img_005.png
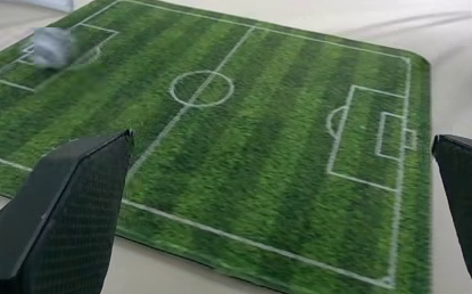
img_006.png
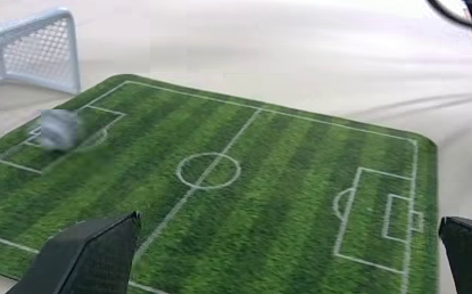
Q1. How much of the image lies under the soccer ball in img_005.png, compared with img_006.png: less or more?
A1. more

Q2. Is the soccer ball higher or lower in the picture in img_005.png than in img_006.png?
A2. higher

